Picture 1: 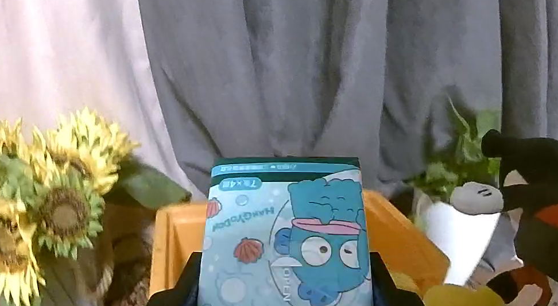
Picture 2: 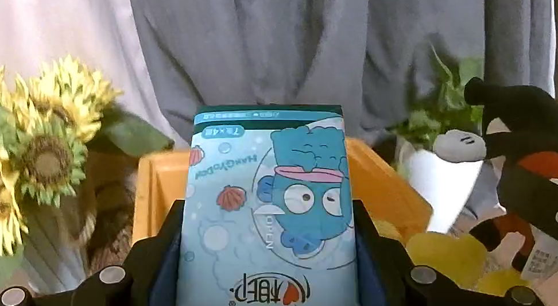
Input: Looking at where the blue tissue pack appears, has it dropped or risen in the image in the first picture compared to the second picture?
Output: dropped
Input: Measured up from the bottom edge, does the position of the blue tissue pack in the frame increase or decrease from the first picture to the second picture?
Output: increase
